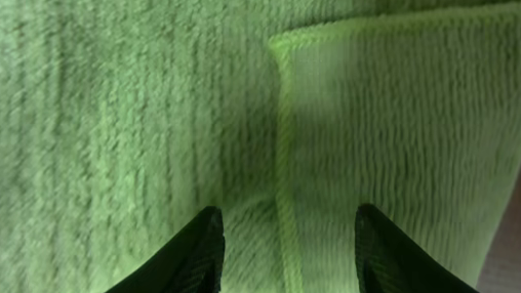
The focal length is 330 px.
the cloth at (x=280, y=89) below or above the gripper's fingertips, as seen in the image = above
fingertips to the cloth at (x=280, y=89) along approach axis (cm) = 3
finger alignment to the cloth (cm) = 0 to the left, 3 up
